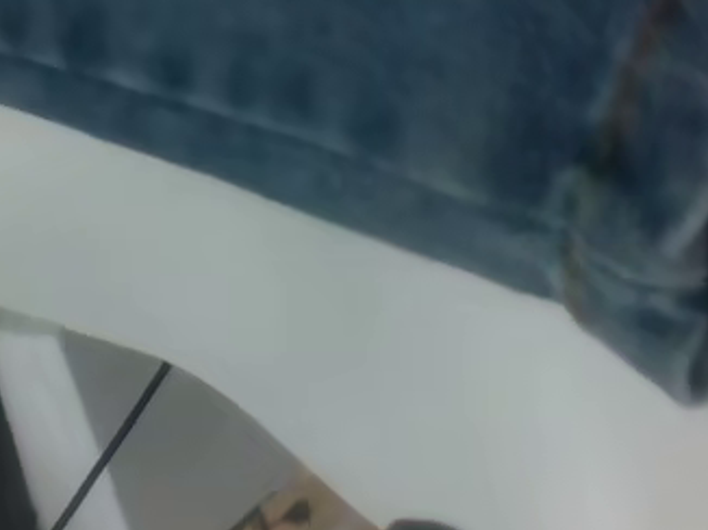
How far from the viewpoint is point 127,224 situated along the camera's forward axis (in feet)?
0.822

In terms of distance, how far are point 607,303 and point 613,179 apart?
0.017 m

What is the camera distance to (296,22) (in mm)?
190

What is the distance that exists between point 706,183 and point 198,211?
0.102 meters

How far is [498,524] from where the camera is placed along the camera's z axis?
216 mm

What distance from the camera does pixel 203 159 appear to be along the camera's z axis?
214 millimetres

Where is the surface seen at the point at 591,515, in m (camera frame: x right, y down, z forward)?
(0.035, 0.037, 0.201)

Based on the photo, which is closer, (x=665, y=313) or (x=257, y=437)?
(x=665, y=313)

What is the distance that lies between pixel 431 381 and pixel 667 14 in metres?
0.079

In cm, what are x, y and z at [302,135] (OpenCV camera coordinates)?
(-0.8, -1.9, 19.8)

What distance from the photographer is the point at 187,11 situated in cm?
20.3

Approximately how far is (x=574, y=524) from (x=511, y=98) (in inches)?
2.76

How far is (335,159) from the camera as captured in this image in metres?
0.195

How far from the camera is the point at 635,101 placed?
0.159m

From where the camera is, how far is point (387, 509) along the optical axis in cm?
23.4

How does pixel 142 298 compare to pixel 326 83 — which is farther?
pixel 142 298

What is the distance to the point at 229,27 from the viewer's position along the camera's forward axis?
199 mm

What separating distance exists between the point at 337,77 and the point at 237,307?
63 millimetres

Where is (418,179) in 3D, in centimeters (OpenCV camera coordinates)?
(0.9, -1.2, 18.7)

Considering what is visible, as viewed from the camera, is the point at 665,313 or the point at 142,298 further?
the point at 142,298
